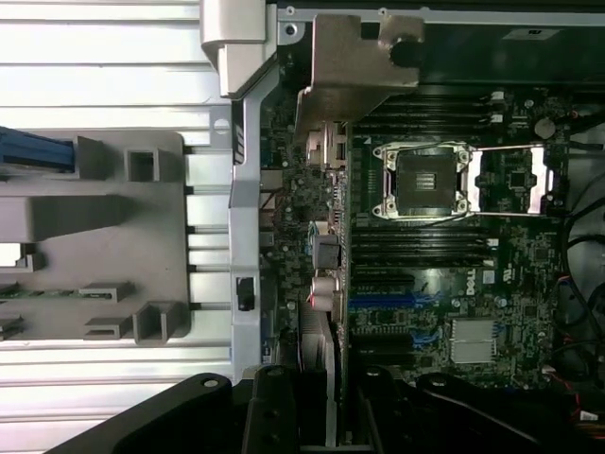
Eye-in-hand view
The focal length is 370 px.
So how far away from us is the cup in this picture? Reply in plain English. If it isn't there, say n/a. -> n/a
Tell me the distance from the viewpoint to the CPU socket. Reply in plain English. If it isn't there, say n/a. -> Seen from the camera, the CPU socket lies at a depth of 356 millimetres.
